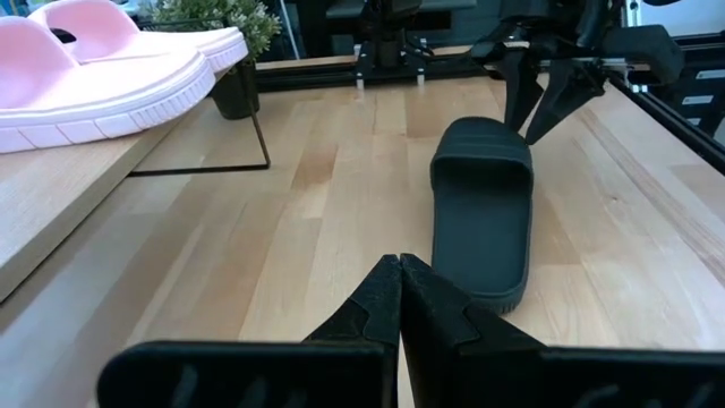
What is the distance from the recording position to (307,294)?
0.317 metres

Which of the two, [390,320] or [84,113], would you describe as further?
[84,113]

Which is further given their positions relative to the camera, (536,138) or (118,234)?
(118,234)

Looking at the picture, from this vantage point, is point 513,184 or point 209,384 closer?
point 209,384

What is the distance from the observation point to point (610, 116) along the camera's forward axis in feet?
1.668

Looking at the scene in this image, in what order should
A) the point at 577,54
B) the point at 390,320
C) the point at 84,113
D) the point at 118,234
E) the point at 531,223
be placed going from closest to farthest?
the point at 390,320
the point at 84,113
the point at 577,54
the point at 531,223
the point at 118,234

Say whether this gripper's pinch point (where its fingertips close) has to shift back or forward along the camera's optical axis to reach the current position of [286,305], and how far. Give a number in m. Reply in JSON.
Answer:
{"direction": "forward", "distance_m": 0.201}

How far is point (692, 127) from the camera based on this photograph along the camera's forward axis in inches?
17.94

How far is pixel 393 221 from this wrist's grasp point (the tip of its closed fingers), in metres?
0.271

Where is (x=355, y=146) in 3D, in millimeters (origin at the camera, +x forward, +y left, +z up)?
(509, 15, 85)

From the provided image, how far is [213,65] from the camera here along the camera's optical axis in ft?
1.014

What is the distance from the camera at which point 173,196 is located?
45.7cm

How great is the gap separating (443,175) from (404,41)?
1.292ft

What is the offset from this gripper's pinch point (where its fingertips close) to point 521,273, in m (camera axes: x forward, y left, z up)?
(0.181, -0.114, -0.033)

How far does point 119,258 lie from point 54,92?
0.595ft

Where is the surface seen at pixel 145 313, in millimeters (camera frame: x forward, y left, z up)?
(318, 193, -92)

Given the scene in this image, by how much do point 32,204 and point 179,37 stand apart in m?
0.217

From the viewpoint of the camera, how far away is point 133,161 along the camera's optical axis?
240mm

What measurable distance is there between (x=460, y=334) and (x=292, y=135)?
1.729 feet

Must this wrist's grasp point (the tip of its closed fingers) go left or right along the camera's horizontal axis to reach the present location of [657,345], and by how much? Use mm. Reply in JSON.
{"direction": "right", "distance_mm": 192}

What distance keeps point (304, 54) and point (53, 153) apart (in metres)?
0.854

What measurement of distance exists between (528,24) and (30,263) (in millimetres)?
403

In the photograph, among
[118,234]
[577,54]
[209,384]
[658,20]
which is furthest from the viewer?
[658,20]

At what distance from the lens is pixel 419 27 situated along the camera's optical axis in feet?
3.064

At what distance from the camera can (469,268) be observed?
0.305m

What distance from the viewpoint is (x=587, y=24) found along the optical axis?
0.311 m

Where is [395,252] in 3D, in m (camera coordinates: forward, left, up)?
(0.346, -0.028, -0.041)
